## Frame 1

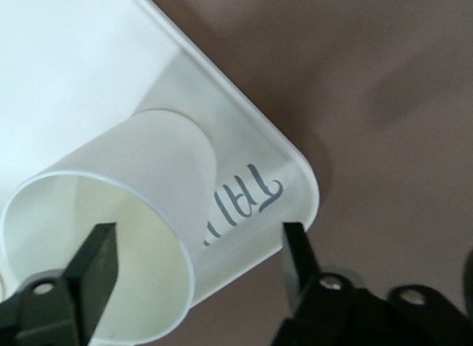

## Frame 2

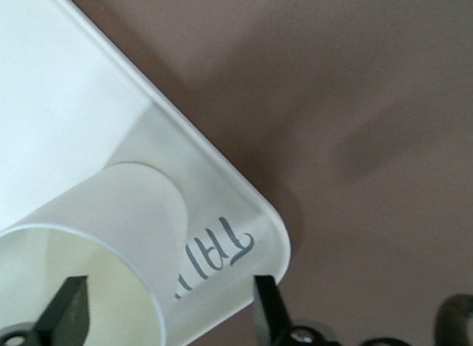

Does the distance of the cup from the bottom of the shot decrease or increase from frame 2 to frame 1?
Increase.

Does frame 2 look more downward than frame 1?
No.

